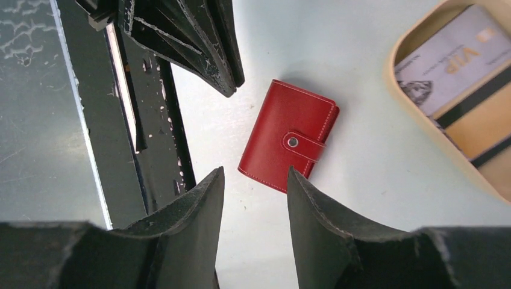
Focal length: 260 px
sideways move needed to align with the beige tray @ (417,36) (centimeters)? Leave out the unit. Positive means right.
Answer:
14.2
Is it a move to the right to line the TCP up with the red card holder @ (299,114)? Return a boolean.
Answer:
True
How far does the hand have to reach forward to get level with the red card holder (centimeters)? Leave out the unit.
Answer:
10.2
